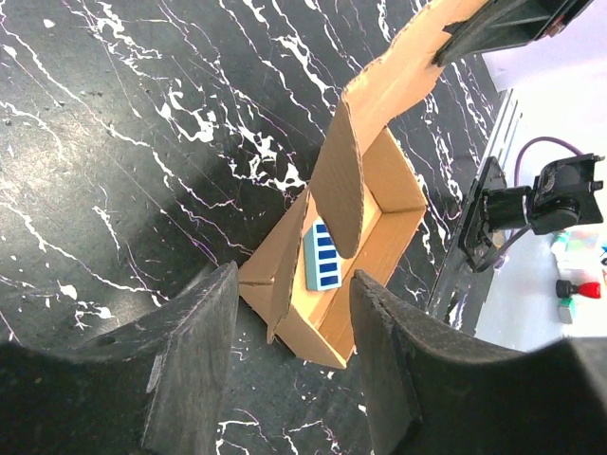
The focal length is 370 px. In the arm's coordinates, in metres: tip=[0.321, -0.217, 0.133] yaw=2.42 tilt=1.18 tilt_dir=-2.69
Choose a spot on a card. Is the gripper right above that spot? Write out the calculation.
Card: pixel (325, 256)
Going straight down, the gripper lands at: (167, 279)
Error right in the picture: about 0.123 m
Error up in the picture: about 0.020 m
Picture right, in the arm's axes = (cos(yaw), sin(yaw)) = (cos(2.42), sin(2.42)) = (-0.751, 0.661)
Picture up, in the arm's axes = (-sin(yaw), cos(yaw)) = (-0.661, -0.751)
Move = error right * picture right + error up * picture up = 0.123 * (-0.751, 0.661) + 0.020 * (-0.661, -0.751) = (-0.106, 0.066) m
Goal = tip + move = (0.321, -0.217) + (-0.106, 0.066) = (0.215, -0.151) m
Distance to move = sqrt((-0.106)^2 + 0.066^2) = 0.125 m
Lined up (within 0.02 m)? 0.125 >= 0.02, so no
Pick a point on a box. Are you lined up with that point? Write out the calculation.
Box: pixel (379, 190)
Going straight down, the gripper lands at: (167, 279)
Error right in the picture: about 0.199 m
Error up in the picture: about 0.089 m
Picture right, in the arm's axes = (cos(yaw), sin(yaw)) = (cos(2.42), sin(2.42)) = (-0.751, 0.661)
Picture up, in the arm's axes = (-sin(yaw), cos(yaw)) = (-0.661, -0.751)
Move = error right * picture right + error up * picture up = 0.199 * (-0.751, 0.661) + 0.089 * (-0.661, -0.751) = (-0.208, 0.065) m
Goal = tip + move = (0.321, -0.217) + (-0.208, 0.065) = (0.113, -0.152) m
Distance to move = sqrt((-0.208)^2 + 0.065^2) = 0.218 m
Lined up (within 0.02 m)? 0.218 >= 0.02, so no
